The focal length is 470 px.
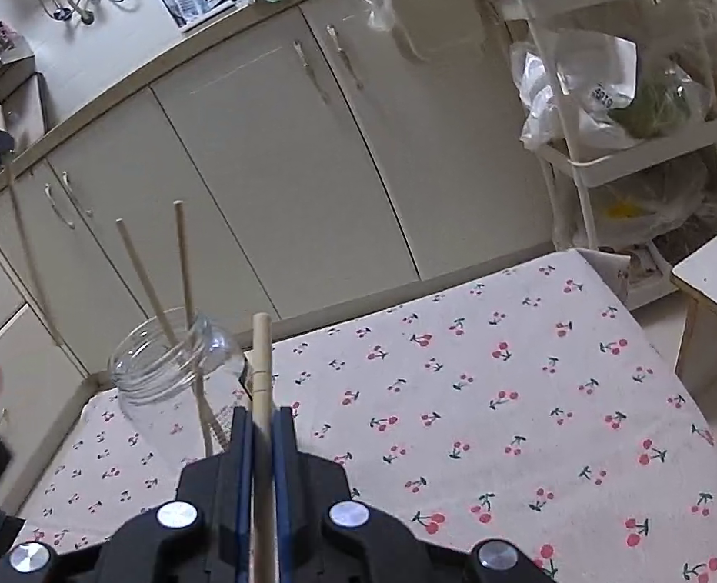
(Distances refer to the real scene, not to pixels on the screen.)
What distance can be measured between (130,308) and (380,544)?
133.9 cm

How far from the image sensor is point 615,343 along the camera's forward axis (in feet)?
0.890

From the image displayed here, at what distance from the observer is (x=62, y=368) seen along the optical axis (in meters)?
1.296

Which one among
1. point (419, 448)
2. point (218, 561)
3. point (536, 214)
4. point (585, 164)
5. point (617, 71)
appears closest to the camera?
point (218, 561)

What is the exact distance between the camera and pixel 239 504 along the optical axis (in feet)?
0.244

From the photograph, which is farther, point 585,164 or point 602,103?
point 585,164

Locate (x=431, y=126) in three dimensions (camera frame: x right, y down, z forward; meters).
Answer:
(0.159, -0.336, 0.930)

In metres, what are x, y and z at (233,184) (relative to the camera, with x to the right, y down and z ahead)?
(-0.279, -0.245, 1.032)

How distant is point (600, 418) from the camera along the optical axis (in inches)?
9.22

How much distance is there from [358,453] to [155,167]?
3.113 feet

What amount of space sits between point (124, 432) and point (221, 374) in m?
0.218

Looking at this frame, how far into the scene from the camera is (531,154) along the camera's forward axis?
930mm

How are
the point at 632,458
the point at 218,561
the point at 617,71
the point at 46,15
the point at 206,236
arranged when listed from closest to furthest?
the point at 218,561, the point at 632,458, the point at 617,71, the point at 206,236, the point at 46,15

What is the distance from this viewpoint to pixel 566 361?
0.280 meters

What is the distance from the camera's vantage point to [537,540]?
19.4 cm

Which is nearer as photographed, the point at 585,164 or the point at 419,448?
the point at 419,448

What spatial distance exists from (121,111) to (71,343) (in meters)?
0.814

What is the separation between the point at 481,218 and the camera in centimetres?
103.6

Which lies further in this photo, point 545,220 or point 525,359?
point 545,220

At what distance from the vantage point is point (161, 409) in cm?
24.3

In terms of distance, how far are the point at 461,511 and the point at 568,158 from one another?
27.07 inches

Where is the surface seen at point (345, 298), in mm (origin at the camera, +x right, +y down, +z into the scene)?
(-31, 18, 1183)

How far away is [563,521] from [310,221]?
3.092 ft
